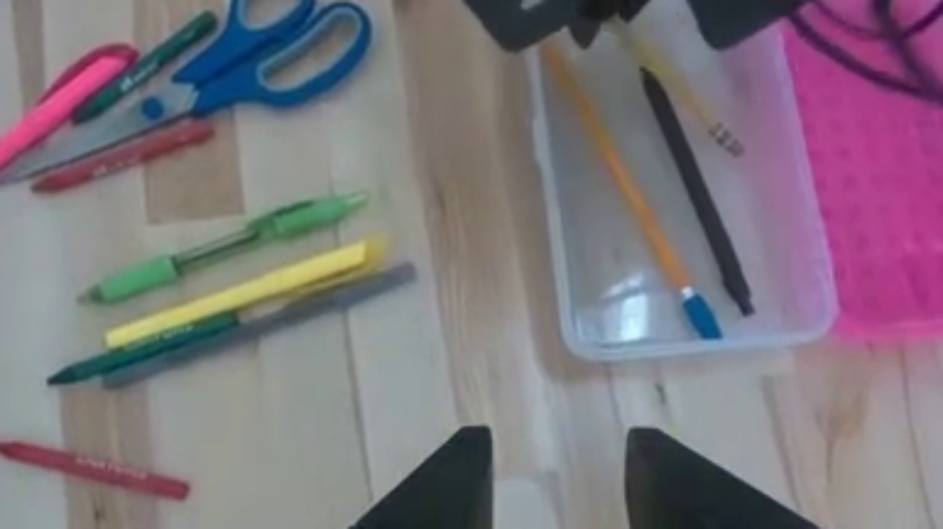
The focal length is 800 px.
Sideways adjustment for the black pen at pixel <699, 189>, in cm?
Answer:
10.1 cm to the right
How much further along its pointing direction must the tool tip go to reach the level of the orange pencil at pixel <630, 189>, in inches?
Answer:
12.2 in
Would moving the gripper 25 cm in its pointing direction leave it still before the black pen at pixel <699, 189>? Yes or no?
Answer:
yes
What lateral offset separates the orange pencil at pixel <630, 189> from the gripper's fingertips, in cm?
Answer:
6.4 cm to the right
